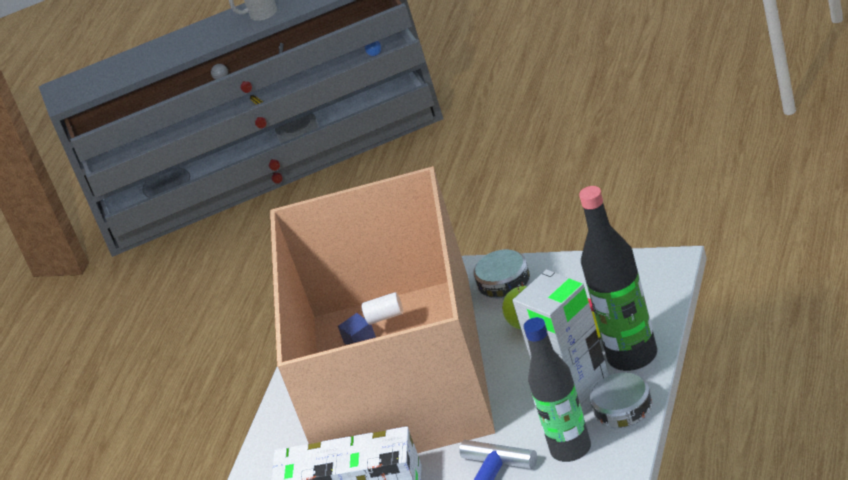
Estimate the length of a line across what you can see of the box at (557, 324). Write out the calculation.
Actual span ≈ 21.6 cm
Edges: (542, 273), (584, 413)
Apparent span = √((584 − 542)² + (413 − 273)²) = 146 px
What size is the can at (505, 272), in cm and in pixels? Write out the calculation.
Actual span ≈ 8.4 cm
Edges: (476, 282), (527, 265)
Apparent span = √((527 − 476)² + (282 − 265)²) = 54 px
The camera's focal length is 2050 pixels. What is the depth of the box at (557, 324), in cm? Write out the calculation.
Depth = focal length × actual span ÷ apparent span = 2050 × 21.6 ÷ 146 = 303.3 cm
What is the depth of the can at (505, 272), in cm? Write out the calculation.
Depth = focal length × actual span ÷ apparent span = 2050 × 8.4 ÷ 54 = 318.9 cm
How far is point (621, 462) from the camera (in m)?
2.834
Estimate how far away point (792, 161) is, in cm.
462.3
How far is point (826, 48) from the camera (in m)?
4.939
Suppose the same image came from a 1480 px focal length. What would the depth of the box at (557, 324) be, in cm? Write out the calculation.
Depth = focal length × actual span ÷ apparent span = 1480 × 21.6 ÷ 146 = 219.0 cm
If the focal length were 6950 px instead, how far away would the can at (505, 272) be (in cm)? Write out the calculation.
Depth = focal length × actual span ÷ apparent span = 6950 × 8.4 ÷ 54 = 1081.1 cm
